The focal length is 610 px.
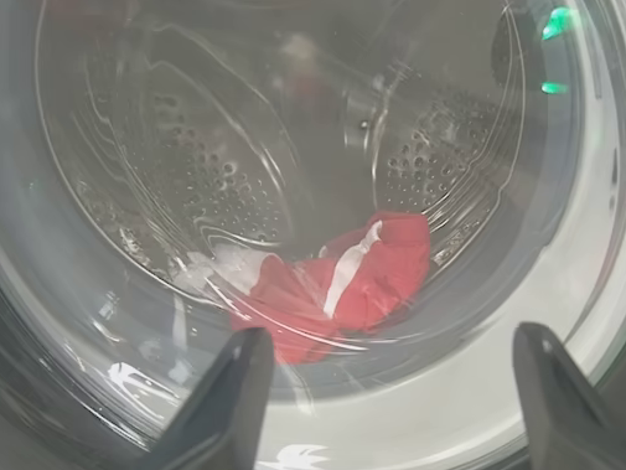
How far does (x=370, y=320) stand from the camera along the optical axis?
0.371m

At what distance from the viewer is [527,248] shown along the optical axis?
1.055 ft

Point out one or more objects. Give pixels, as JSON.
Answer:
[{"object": "door glass", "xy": [291, 60]}]

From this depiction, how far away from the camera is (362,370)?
1.180ft

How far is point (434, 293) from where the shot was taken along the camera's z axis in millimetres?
359

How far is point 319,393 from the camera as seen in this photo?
354 millimetres
